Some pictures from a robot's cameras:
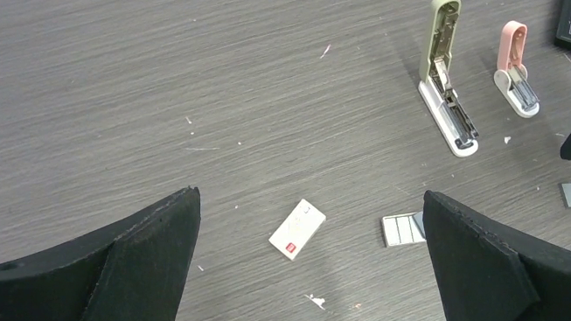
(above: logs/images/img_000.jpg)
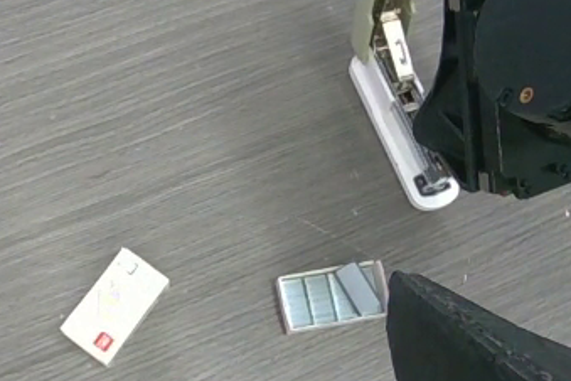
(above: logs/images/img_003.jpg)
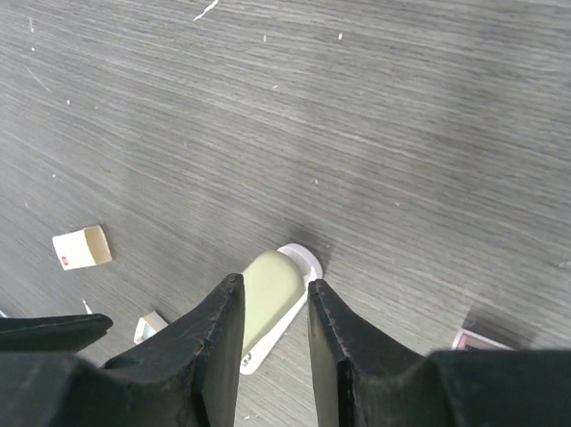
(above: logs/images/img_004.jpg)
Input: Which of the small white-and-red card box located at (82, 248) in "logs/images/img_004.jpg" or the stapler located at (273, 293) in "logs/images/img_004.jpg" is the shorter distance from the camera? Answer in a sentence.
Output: Of the small white-and-red card box located at (82, 248) in "logs/images/img_004.jpg" and the stapler located at (273, 293) in "logs/images/img_004.jpg", the shallower in depth is the stapler.
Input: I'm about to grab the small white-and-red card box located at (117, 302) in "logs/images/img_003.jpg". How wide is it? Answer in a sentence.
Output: In reality, the small white-and-red card box located at (117, 302) in "logs/images/img_003.jpg" is 3.1 centimeters wide.
